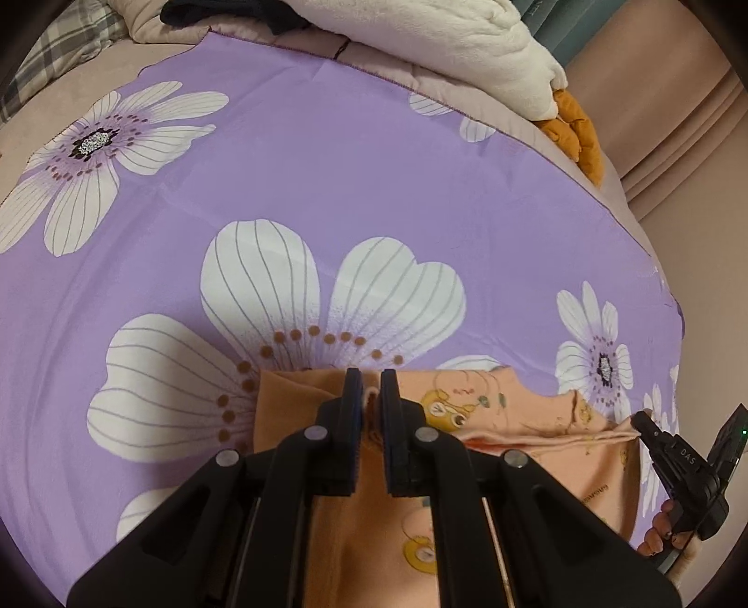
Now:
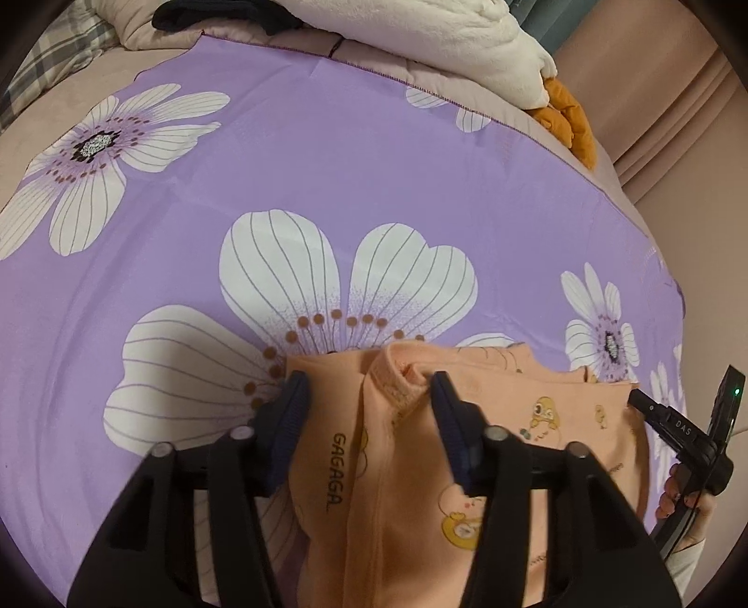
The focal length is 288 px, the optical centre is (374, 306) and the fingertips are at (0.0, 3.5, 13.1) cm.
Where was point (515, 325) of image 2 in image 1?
[502, 347]
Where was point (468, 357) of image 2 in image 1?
[447, 380]
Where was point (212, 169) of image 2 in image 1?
[203, 174]
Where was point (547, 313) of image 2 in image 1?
[538, 334]
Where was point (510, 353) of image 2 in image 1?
[493, 377]
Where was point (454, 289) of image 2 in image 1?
[440, 308]
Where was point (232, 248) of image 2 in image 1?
[215, 258]
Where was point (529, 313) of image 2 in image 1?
[519, 334]
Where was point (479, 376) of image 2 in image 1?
[457, 400]
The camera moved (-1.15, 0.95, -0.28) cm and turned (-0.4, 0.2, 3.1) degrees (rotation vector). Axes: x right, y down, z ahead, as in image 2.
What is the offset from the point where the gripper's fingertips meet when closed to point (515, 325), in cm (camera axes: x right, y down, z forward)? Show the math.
Match in image 1: (502, 347)
Lens distortion: too large to triangulate
Estimated depth: about 20.5 cm
Right of the camera: about 10.9 cm
Down from the camera: about 1.5 cm
Offset = (right, down, depth) - fingertips = (10.9, 1.5, 20.5) - (0.0, 3.5, 13.1) = (10.9, -2.0, 7.4) cm
Between the fingers? no
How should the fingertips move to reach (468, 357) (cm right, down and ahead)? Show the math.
Match in image 1: (447, 380)
Lens distortion: too large to triangulate
Estimated depth: about 16.4 cm
Right of the camera: about 5.6 cm
Down from the camera: about 3.1 cm
Offset = (right, down, depth) - fingertips = (5.6, 3.1, 16.4) - (0.0, 3.5, 13.1) = (5.6, -0.4, 3.3) cm
Between the fingers? no
